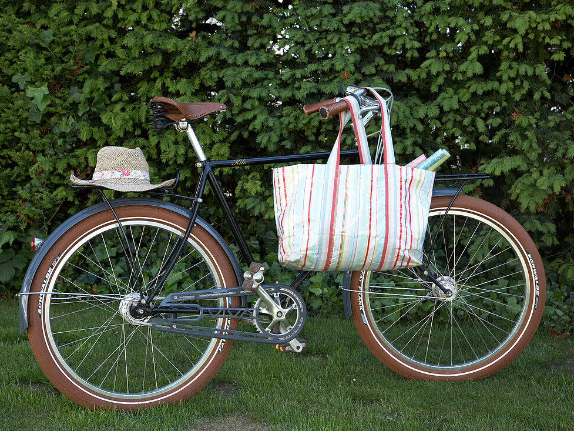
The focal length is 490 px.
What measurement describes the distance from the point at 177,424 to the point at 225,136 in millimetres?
2008

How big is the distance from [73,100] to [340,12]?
1.94m

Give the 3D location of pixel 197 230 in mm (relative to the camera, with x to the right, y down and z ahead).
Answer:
(-400, 65, 2153)

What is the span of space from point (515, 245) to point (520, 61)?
1292 millimetres

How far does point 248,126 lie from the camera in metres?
3.35

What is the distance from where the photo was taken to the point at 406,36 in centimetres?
304

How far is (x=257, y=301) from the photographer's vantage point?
218 cm

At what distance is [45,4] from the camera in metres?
3.51

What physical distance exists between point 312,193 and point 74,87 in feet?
7.75

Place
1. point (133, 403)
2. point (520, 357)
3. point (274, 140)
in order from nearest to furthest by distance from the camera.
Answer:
1. point (133, 403)
2. point (520, 357)
3. point (274, 140)

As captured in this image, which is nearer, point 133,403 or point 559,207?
point 133,403

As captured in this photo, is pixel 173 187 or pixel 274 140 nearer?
pixel 173 187

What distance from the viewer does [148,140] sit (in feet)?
11.2

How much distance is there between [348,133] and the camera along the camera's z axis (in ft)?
10.4

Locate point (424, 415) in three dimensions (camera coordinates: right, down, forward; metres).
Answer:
(0.57, 0.83, 2.04)

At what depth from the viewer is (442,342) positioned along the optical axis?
2916 millimetres

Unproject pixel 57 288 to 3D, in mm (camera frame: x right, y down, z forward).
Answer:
(-1735, 551, 3633)

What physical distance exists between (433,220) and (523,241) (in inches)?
17.1

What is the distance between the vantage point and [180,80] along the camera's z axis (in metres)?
3.28

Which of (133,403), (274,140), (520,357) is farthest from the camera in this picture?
(274,140)

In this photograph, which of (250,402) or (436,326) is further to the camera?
(436,326)

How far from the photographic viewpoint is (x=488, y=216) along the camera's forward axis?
7.87ft

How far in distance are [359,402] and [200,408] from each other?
71 cm
